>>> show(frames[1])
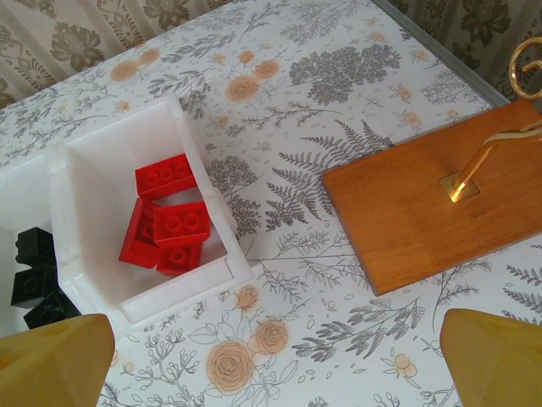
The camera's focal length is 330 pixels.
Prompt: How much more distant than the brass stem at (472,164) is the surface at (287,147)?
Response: 10.4 cm.

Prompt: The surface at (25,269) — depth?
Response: 33.8 cm.

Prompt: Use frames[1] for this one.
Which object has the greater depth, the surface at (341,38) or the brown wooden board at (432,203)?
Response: The surface at (341,38).

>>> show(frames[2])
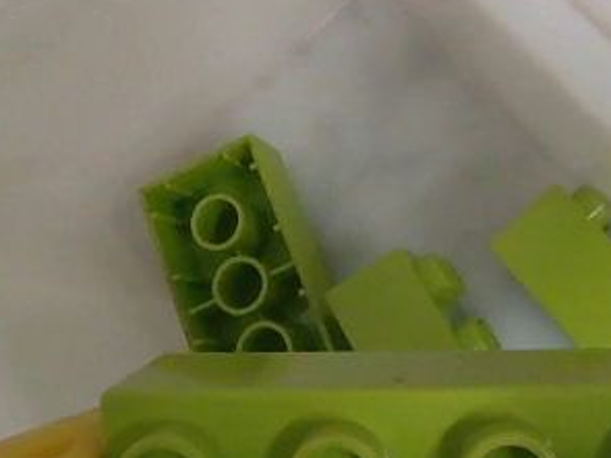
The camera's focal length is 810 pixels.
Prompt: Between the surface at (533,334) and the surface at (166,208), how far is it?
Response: 9.3 cm.

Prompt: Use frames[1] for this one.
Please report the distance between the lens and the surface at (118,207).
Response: 34.9 cm.

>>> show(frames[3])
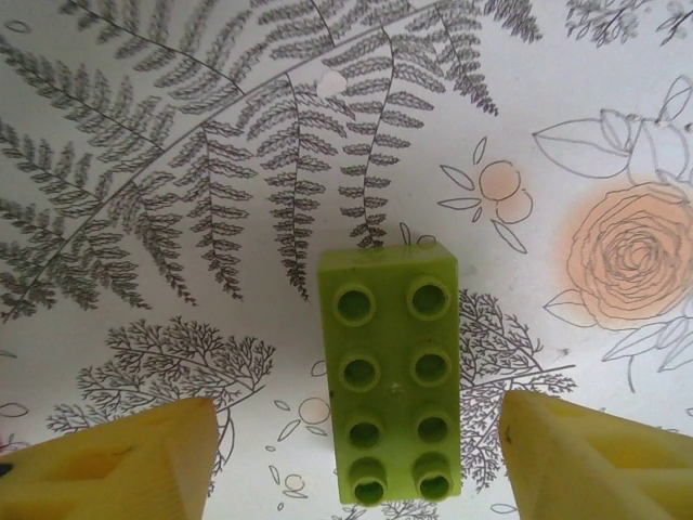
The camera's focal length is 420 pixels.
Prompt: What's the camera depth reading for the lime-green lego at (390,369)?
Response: 9.7 cm.

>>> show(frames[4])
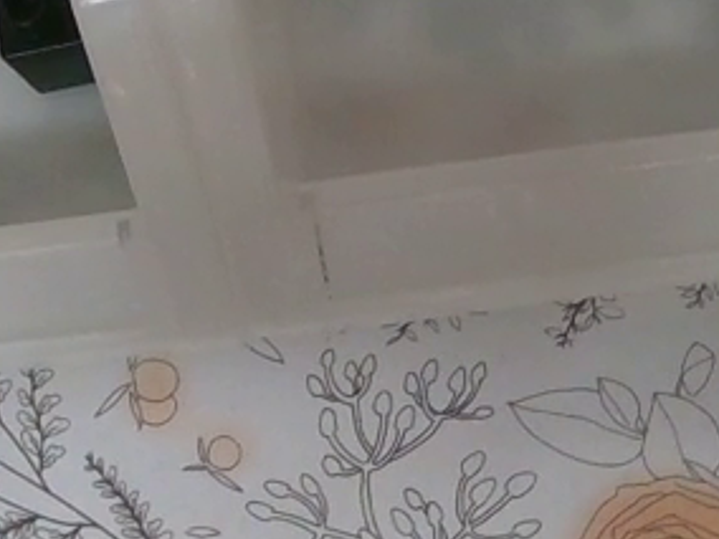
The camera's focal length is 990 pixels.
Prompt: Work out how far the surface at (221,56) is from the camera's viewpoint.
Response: 13.4 cm.

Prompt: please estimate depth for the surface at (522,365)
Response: 19.3 cm.

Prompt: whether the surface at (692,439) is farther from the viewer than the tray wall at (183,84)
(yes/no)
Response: Yes.

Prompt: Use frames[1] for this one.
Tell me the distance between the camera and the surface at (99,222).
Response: 29.4 cm.

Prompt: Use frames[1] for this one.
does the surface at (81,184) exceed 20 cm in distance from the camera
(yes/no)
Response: Yes.

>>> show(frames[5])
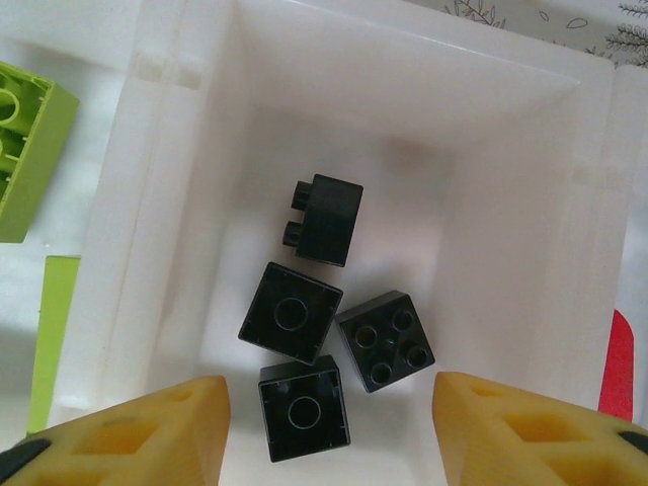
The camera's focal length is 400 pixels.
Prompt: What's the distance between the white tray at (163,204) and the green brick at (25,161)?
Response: 8.7 cm.

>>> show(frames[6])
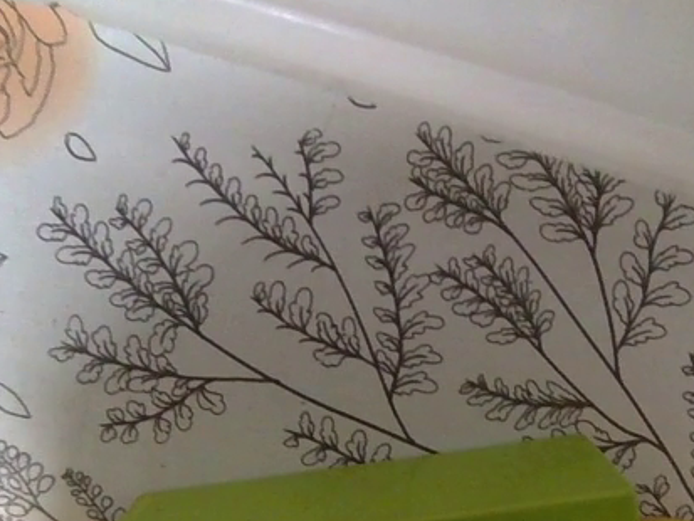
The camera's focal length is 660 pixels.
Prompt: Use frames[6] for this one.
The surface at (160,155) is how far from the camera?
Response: 8.8 cm.

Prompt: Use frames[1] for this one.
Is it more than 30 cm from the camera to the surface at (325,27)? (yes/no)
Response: Yes.

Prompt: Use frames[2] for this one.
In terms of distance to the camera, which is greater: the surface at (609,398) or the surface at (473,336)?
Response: The surface at (473,336).

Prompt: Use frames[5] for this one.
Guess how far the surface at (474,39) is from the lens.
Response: 10.9 cm.

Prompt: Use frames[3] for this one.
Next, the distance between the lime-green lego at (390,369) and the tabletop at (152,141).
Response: 8.1 cm.

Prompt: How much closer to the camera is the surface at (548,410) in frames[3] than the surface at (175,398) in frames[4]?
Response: 11.7 cm.

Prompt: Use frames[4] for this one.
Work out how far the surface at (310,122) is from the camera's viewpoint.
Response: 20.2 cm.

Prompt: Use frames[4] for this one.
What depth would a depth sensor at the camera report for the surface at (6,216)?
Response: 20.4 cm.

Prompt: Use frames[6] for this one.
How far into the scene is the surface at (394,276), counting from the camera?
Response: 8.8 cm.

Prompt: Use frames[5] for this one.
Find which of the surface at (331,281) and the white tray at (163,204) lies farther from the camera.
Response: The surface at (331,281).

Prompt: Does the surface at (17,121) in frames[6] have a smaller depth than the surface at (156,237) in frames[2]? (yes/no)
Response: Yes.

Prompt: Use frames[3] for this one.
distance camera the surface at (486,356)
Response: 11.9 cm.

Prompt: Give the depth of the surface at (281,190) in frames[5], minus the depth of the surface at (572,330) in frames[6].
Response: 8.9 cm.

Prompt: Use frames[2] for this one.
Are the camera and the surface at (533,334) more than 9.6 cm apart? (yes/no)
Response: Yes.

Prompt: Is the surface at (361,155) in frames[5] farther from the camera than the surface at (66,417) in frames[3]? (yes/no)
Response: Yes.

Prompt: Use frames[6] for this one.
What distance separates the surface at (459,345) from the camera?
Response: 8.9 cm.

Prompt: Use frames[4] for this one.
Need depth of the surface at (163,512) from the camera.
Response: 19.3 cm.

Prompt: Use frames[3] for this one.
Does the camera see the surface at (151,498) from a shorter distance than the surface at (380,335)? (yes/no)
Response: Yes.

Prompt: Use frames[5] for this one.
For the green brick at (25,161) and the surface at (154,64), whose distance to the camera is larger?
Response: The green brick at (25,161).

